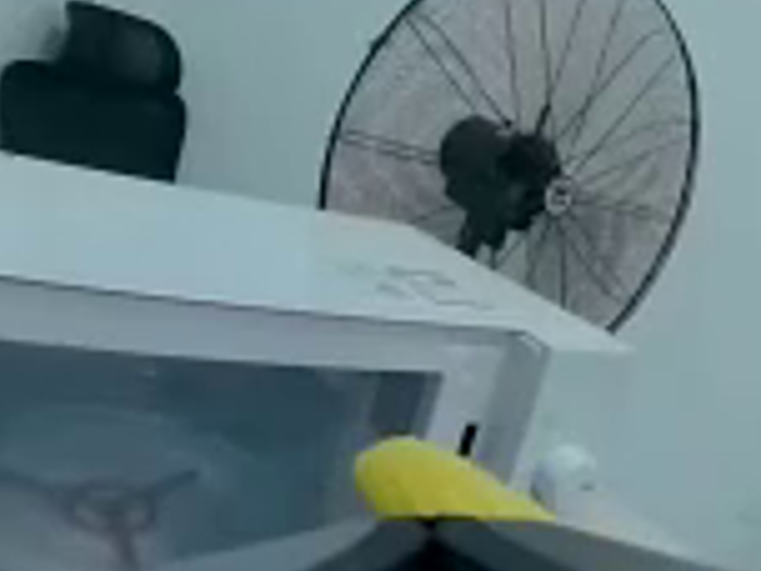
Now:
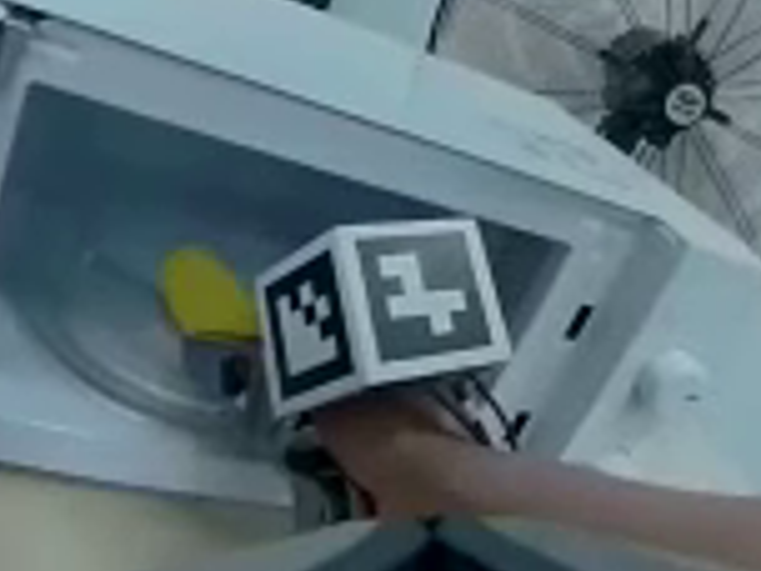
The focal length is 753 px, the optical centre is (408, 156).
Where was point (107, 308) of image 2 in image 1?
[5, 521]
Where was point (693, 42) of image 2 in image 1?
[541, 134]
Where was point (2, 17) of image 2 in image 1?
out of view
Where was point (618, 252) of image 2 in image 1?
[489, 369]
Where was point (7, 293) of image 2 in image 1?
out of view
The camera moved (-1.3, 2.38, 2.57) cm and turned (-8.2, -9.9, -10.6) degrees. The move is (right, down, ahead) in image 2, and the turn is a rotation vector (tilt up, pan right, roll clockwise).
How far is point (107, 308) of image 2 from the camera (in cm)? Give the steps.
Match in image 1: (5, 521)
Lens distortion: too large to triangulate
Estimated depth ≈ 46.3 cm
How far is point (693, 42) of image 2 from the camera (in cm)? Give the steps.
Match in image 1: (541, 134)
Lens distortion: too large to triangulate
Estimated depth ≈ 113.0 cm
